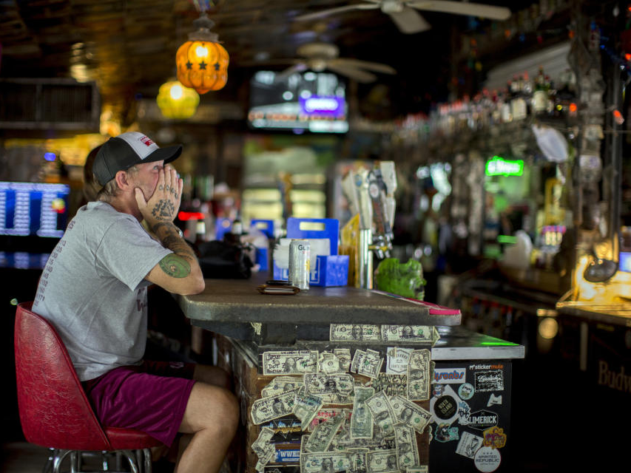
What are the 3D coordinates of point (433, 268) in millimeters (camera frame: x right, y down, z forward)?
(1580, 430, 8518)

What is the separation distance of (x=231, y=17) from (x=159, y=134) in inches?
175

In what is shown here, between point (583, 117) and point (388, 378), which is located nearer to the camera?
point (388, 378)

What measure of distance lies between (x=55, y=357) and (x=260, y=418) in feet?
2.28

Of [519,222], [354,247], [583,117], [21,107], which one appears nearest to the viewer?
[354,247]

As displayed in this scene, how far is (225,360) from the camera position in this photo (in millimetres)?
2976

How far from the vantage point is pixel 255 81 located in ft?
32.5

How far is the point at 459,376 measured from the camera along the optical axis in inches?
101

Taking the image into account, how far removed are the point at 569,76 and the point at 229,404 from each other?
426 centimetres

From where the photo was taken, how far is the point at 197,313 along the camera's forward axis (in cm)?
204

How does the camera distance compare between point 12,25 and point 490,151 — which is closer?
point 12,25

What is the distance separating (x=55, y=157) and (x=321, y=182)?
4.77m

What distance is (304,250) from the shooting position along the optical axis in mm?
2576

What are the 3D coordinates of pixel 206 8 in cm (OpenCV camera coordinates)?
(-77, -160, 445)

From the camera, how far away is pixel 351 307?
212 centimetres

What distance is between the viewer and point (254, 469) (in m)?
2.14

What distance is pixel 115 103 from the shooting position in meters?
9.46

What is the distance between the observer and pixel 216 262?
3075 millimetres

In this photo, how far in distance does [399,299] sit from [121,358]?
3.36ft

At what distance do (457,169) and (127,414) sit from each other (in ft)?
19.3

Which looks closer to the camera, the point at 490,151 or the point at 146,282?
the point at 146,282

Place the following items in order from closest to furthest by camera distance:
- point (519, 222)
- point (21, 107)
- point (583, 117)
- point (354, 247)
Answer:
point (354, 247)
point (583, 117)
point (21, 107)
point (519, 222)

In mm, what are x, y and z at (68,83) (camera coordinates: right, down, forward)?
(-2406, -1488, 6154)
